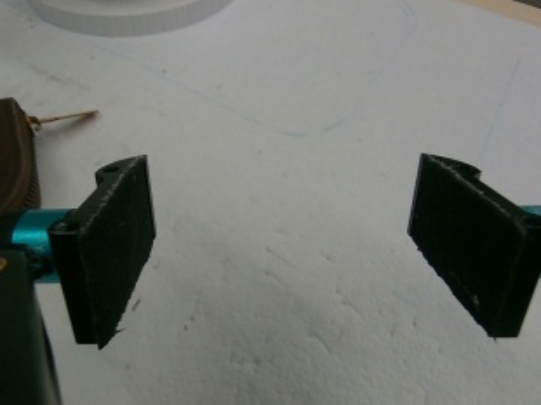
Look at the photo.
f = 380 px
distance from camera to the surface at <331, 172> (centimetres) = 19.0
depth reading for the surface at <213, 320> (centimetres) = 14.4
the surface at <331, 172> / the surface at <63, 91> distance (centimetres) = 16.2
